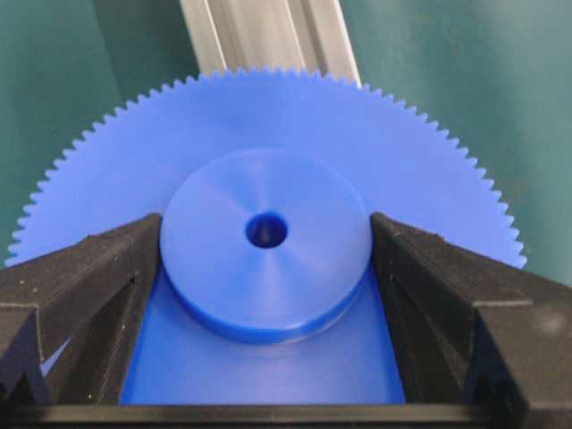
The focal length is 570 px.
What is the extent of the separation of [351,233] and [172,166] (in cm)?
5.4

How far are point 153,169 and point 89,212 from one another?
0.021 meters

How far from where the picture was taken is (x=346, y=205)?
0.149m

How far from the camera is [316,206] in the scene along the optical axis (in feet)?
0.488

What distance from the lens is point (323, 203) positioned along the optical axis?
0.149m

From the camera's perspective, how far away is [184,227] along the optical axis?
14.5cm

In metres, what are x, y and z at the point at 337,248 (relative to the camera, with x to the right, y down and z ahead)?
(0.016, 0.009, 0.143)

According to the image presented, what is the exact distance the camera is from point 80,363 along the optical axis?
118mm

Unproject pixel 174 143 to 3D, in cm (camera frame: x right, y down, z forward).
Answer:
(-2.9, -1.9, 16.2)

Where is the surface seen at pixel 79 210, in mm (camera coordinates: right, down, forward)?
(-54, 0, 156)

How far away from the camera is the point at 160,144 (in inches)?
6.37

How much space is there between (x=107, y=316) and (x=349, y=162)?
0.253 feet

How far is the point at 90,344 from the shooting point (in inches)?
4.75

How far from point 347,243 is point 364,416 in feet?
0.253

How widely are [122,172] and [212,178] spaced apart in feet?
0.089

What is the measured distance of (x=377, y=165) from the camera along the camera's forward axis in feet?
0.524

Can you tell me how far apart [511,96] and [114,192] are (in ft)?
0.551

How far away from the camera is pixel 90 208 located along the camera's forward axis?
0.156 metres
